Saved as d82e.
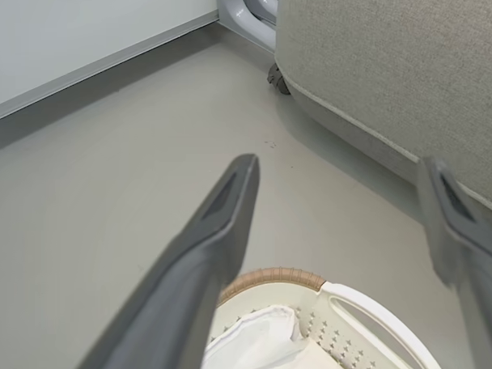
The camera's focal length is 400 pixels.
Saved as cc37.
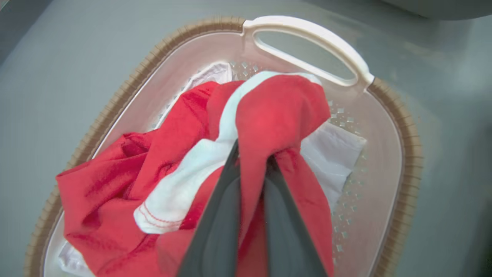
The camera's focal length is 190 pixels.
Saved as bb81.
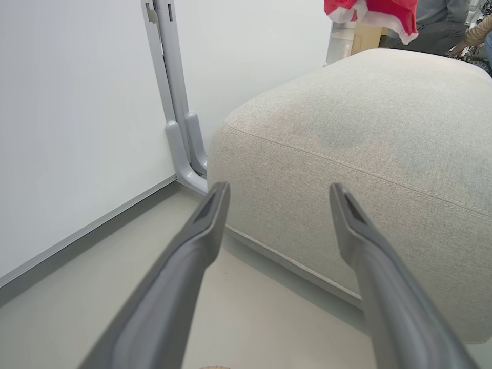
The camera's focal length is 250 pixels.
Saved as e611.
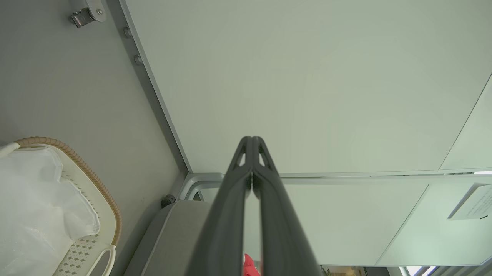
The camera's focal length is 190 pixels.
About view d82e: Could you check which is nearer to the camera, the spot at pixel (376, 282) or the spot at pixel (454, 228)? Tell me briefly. Looks like the spot at pixel (454, 228).
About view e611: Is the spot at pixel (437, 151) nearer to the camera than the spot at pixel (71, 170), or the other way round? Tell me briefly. The spot at pixel (71, 170), by the look of it.
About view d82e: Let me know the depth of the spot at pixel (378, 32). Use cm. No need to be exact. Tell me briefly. About 40cm from the camera.
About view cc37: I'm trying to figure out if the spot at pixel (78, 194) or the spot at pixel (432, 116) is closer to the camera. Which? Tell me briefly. The nearer one is the spot at pixel (78, 194).
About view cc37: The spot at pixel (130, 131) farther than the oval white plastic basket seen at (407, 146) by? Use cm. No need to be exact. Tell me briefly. Around 6cm, I think.
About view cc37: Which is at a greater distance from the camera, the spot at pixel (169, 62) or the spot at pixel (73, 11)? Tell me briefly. The spot at pixel (73, 11).
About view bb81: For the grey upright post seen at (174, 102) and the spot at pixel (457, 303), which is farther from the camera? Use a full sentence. The grey upright post seen at (174, 102) is the more distant one.
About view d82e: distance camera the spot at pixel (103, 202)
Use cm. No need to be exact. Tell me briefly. Depth: 59cm.
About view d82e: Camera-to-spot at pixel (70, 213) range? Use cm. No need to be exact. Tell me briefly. 58cm or so.
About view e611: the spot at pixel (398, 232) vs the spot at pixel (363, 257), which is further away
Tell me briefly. The spot at pixel (363, 257), by depth.
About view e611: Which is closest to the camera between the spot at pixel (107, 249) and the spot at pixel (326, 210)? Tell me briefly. The spot at pixel (107, 249) sits closer.
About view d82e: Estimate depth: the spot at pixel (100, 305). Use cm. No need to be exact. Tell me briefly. Close to 50cm.
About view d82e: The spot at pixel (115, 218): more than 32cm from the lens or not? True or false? True.
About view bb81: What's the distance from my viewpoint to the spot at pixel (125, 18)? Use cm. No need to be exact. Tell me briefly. 55cm, roughly.
